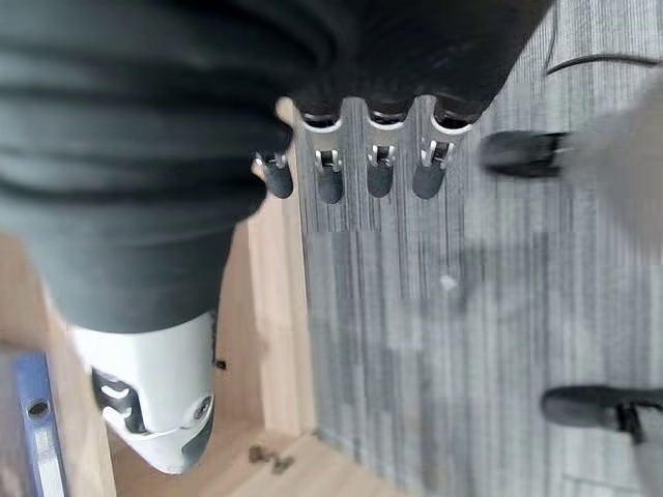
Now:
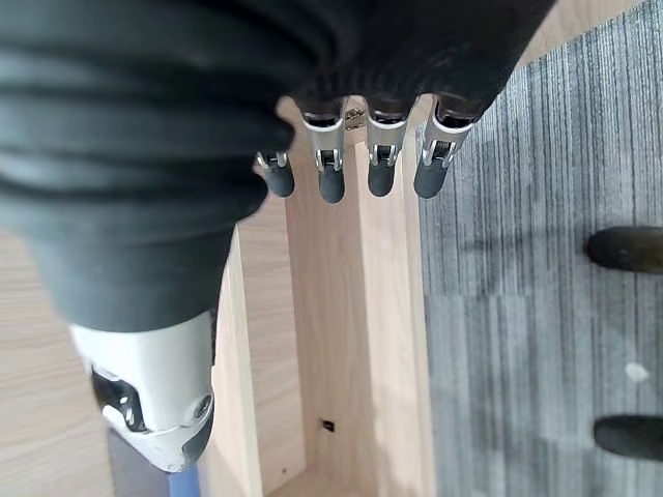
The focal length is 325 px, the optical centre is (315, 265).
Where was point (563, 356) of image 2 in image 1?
[400, 276]
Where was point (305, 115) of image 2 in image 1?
on the gripper
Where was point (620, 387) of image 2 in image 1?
[437, 296]
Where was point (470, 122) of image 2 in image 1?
on the gripper
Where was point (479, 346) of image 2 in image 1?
[343, 277]
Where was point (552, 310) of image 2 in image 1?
[392, 238]
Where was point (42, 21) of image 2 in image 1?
on the gripper
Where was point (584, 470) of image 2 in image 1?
[418, 370]
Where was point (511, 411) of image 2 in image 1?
[366, 329]
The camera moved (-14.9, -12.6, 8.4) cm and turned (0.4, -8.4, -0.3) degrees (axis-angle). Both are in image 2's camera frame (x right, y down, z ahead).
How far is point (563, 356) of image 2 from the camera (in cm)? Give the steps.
Match in image 1: (400, 276)
Lens distortion: small
Corrected for the turn = (400, 276) rotated by (-0.4, 8.4, 0.3) degrees = (453, 279)
Shift in x = 453 - 563 = -110 px
Pixels from centre = 453 - 315 = 138 px
Depth = (focal length * move right - pixels from centre * move ahead) / shift = (325 * (-14.9) - 138 * 8.4) / (-110) = (-4842.5 - 1159.2) / (-110) = -6001.7 / (-110) = 54.6 cm
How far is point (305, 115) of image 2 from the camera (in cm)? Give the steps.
Match in image 1: it moves with the camera, so can't triangulate
Estimated depth ≈ 12.0 cm
